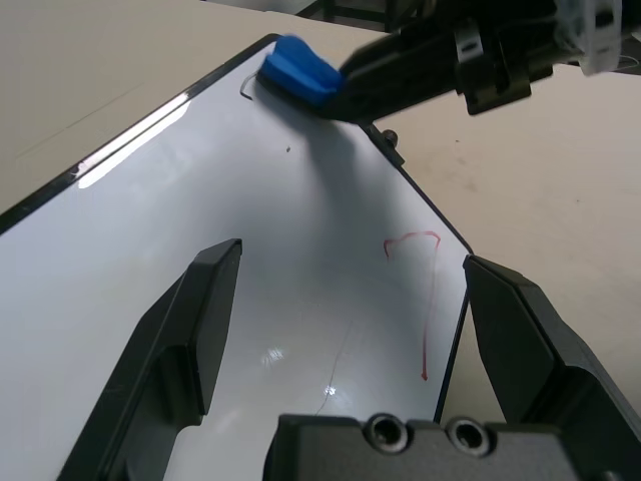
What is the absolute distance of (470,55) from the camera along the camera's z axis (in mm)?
153

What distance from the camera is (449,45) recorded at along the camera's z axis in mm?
166

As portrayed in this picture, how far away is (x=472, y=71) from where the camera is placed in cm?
15.6

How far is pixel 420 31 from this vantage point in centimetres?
17.0

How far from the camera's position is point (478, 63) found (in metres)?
0.153

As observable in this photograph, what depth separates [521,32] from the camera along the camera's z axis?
0.518 ft

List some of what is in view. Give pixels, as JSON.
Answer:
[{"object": "eraser", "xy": [299, 73]}, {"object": "red scribble", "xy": [425, 351]}]
